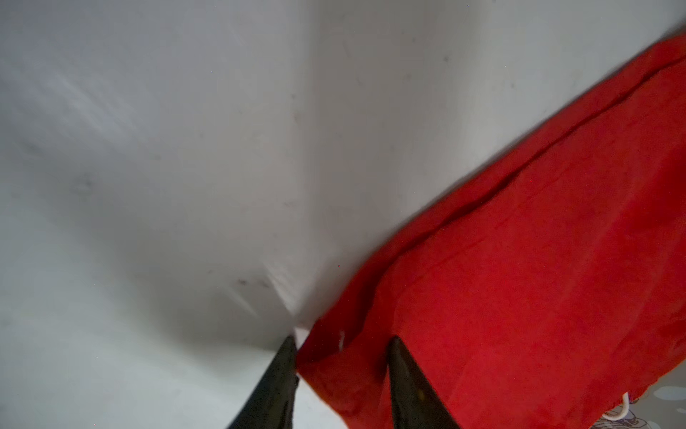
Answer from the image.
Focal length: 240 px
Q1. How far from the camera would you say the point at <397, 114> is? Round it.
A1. approximately 0.07 meters

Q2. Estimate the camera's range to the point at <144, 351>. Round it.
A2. approximately 0.07 meters

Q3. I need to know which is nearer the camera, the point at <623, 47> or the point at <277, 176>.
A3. the point at <277, 176>

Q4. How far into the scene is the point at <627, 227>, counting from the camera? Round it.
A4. approximately 0.13 meters

